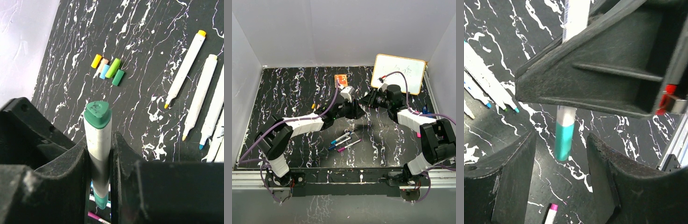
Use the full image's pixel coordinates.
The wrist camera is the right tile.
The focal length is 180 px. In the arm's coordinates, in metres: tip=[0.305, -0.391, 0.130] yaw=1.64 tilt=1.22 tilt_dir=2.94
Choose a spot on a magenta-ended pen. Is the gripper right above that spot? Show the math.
Magenta-ended pen: at (551, 212)
Where the gripper would land: (560, 136)
Gap right in the picture ≈ 0.061 m (as if seen from straight overhead; perspective puts the point's pixel left of the landing spot)
Gap up in the picture ≈ -0.087 m
Picture right, in the arm's axes = (cos(yaw), sin(yaw)) = (cos(1.64), sin(1.64)) = (-0.069, 0.998)
Picture up, in the arm's axes = (-sin(yaw), cos(yaw)) = (-0.998, -0.069)
Move = gap right × picture right + gap up × picture up = 0.061 × (-0.069, 0.998) + (-0.087) × (-0.998, -0.069) = (0.083, 0.067) m
Goal = tip + move = (0.305, -0.391) + (0.083, 0.067) = (0.388, -0.324) m
Distance to move = √(0.083² + 0.067²) = 0.107 m
Lined up (within 0.02 m)? 0.107 ≥ 0.02, so no
